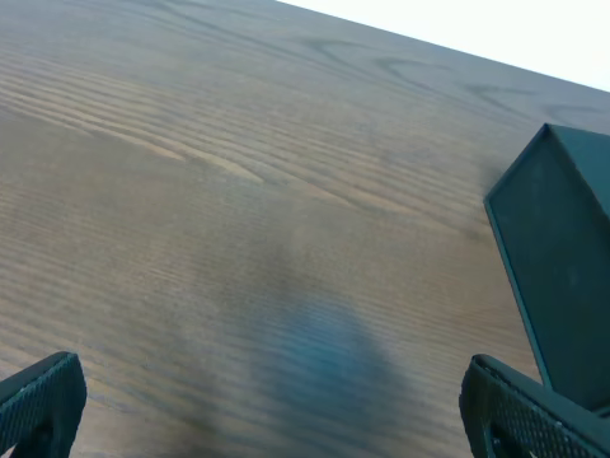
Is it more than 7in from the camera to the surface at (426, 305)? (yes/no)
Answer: yes
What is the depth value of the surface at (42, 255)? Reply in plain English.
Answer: Seen from the camera, the surface at (42, 255) lies at a depth of 9.1in.
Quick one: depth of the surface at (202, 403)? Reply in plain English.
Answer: In camera coordinates, the surface at (202, 403) has a depth of 7.9in.
